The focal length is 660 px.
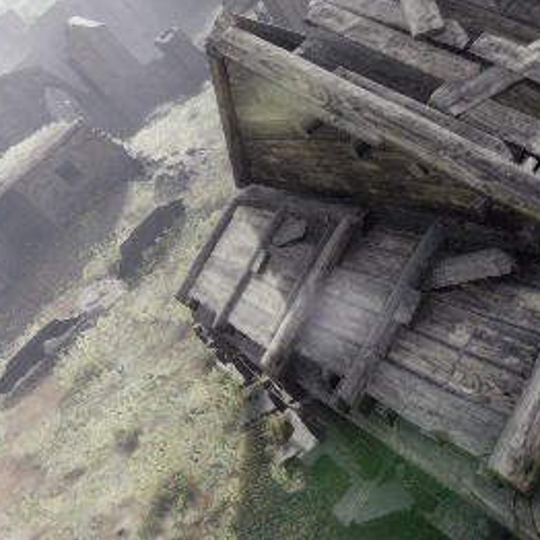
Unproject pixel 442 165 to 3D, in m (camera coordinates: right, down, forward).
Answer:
(1.79, -1.10, 6.66)

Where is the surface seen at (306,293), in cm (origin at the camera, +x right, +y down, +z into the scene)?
(52, 28, 928)

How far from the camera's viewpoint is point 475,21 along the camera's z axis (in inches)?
298

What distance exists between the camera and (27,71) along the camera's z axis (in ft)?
106

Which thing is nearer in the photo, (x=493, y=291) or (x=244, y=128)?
(x=493, y=291)

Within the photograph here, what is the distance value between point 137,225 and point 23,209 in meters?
5.55

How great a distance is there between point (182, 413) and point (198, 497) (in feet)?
8.80

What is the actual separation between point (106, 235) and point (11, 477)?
8985 millimetres

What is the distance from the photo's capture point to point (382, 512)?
31.8ft

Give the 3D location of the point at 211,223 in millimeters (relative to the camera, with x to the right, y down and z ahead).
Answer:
(-1784, -1543, 20552)

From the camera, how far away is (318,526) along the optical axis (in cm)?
1076

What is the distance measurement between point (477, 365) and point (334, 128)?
10.6 feet

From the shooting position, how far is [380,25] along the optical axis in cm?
795

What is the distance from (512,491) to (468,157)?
3.10m

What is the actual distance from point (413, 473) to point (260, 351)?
2.83 meters

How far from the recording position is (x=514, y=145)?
6.68 m

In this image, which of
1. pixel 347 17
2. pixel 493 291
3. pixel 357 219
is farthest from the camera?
pixel 357 219

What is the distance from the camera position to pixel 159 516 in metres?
13.2

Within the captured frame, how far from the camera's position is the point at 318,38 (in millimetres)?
8214

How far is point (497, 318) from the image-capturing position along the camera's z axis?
21.7 ft

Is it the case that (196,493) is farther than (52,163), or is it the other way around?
(52,163)

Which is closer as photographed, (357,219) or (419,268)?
(419,268)

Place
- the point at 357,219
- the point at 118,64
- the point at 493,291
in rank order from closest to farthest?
the point at 493,291 < the point at 357,219 < the point at 118,64
